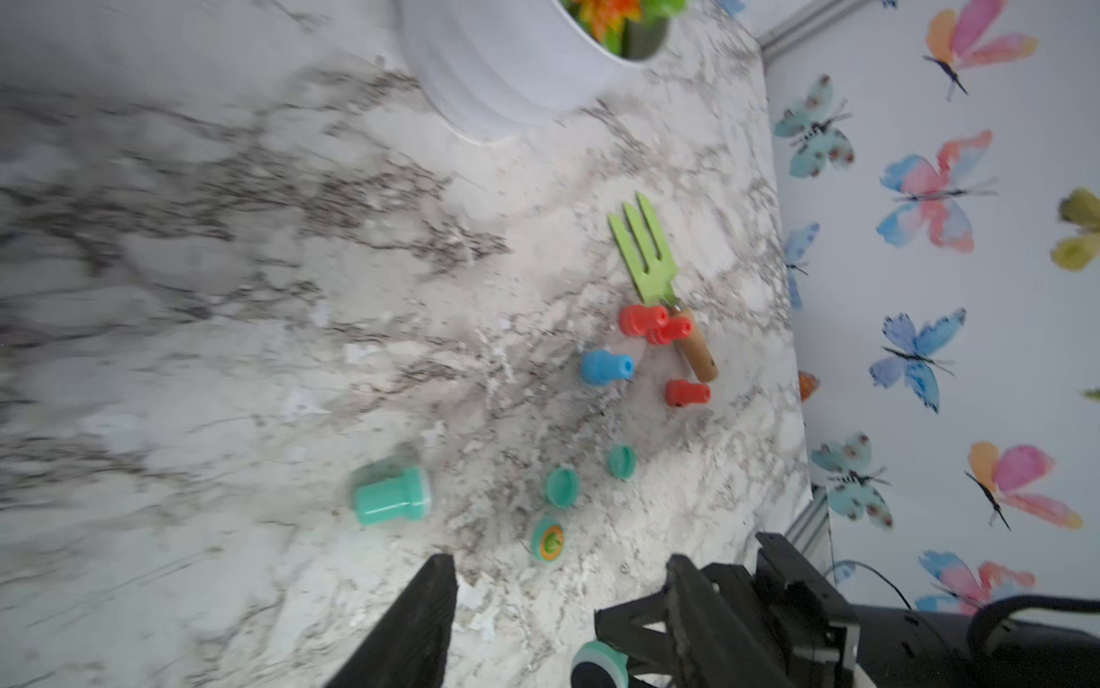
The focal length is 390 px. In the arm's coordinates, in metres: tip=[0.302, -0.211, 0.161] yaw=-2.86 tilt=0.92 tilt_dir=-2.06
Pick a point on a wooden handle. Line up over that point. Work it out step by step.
Wooden handle: at (693, 347)
Where the gripper would land: (375, 489)
Offset right in the picture: about 0.294 m
Offset up in the picture: about 0.093 m
Picture right, in the arm's axes = (cos(yaw), sin(yaw)) = (cos(-2.86), sin(-2.86)) = (-0.961, -0.278)
Picture up, in the arm's axes = (-sin(yaw), cos(yaw)) = (0.278, -0.961)
Move = offset right * picture right + offset up * picture up = 0.294 * (-0.961, -0.278) + 0.093 * (0.278, -0.961) = (-0.257, -0.171) m
New position = tip + move = (0.302, -0.211) + (-0.257, -0.171) = (0.045, -0.382) m
Length of the move = sqrt((-0.257)^2 + (-0.171)^2) = 0.309 m
Lined up already (within 0.02 m)? 0.309 >= 0.02, so no
